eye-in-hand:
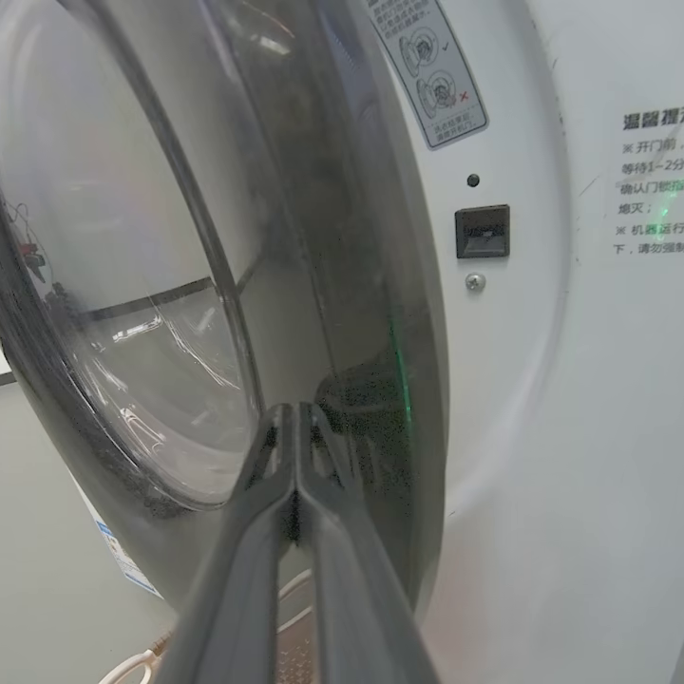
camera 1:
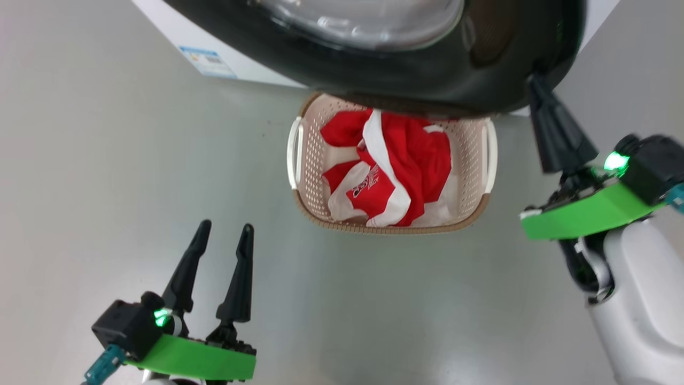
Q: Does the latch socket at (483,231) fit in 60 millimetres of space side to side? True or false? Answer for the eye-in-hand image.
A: true
